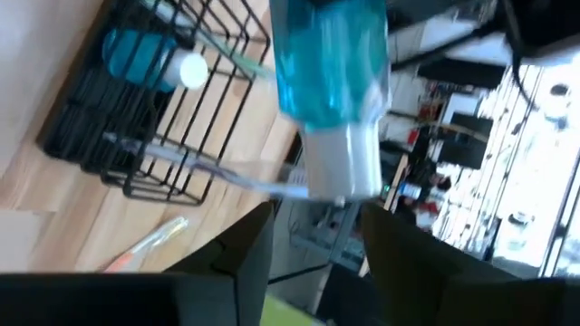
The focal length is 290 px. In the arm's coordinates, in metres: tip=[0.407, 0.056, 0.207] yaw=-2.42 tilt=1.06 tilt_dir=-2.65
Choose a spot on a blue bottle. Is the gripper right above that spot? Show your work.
Blue bottle: pixel (121, 39)
Spot straight below the gripper: (32, 105)
Error right in the picture ≈ 0.058 m
Error up in the picture ≈ 0.037 m
Picture right, in the arm's axes = (cos(yaw), sin(yaw)) = (cos(-2.42), sin(-2.42)) = (-0.751, -0.661)
Picture up, in the arm's axes = (-sin(yaw), cos(yaw)) = (0.661, -0.751)
Move = error right * picture right + error up * picture up = 0.058 * (-0.751, -0.661) + 0.037 * (0.661, -0.751) = (-0.019, -0.066) m
New position = tip + move = (0.407, 0.056) + (-0.019, -0.066) = (0.388, -0.010) m
Distance to move = sqrt((-0.019)^2 + (-0.066)^2) = 0.069 m
Lined up (within 0.02 m)? 0.069 >= 0.02, so no
